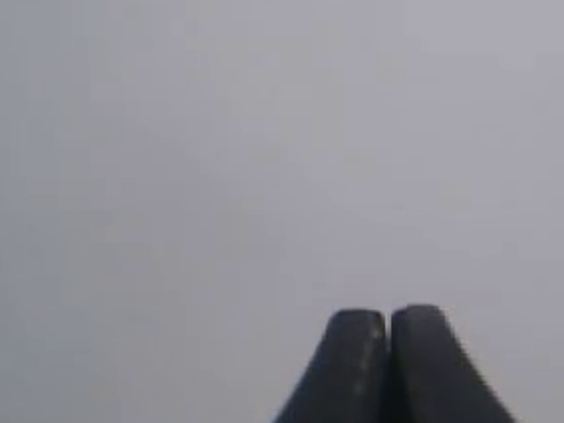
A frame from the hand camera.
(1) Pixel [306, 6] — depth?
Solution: Its depth is about 57.5 centimeters.
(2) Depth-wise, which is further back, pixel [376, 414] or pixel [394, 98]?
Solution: Looks like pixel [394, 98].
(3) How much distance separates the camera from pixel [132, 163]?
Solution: Maybe 62.1 centimeters.
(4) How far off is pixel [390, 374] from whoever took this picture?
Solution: Its depth is about 10.1 centimeters.
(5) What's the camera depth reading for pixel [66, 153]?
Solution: Pixel [66, 153] sits about 62.4 centimeters away.
